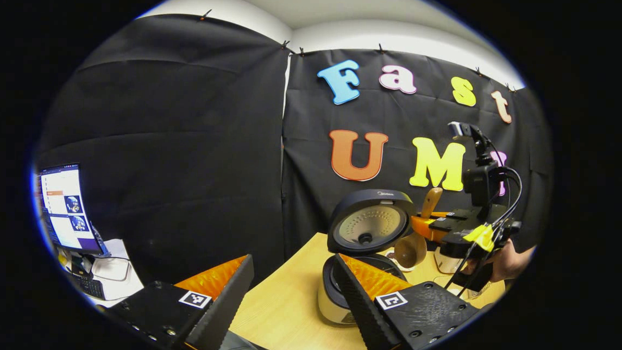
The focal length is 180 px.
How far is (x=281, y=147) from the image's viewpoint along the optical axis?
0.991 metres

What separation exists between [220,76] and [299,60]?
60.9 centimetres

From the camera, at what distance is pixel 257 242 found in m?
0.883

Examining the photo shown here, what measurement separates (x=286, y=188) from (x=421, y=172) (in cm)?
78.6

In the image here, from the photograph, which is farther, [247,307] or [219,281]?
[247,307]

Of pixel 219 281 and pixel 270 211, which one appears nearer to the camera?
pixel 219 281

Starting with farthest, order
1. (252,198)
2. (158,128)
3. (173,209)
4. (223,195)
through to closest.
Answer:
(252,198) > (223,195) > (173,209) > (158,128)

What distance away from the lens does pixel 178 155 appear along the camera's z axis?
1.689 ft

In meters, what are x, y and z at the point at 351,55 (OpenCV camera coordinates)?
(0.272, -0.873, 0.843)

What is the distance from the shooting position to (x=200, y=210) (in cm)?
60.9

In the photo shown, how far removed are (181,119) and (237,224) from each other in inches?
23.83

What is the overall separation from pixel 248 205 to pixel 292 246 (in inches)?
18.70

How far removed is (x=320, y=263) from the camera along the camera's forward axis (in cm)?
59.3

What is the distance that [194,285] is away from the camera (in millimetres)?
68

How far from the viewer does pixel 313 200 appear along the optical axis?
0.987 meters

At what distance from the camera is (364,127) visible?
886mm

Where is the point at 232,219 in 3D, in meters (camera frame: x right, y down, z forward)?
(-0.377, 0.243, 0.746)

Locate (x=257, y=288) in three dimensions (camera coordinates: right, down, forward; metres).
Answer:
(-0.161, 0.397, 0.410)

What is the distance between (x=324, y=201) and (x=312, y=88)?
77.1 centimetres

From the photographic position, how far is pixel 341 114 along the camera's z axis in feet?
3.006

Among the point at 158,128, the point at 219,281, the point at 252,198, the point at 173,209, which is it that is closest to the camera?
the point at 219,281

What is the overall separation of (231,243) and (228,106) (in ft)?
2.453

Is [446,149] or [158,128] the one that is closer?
[158,128]
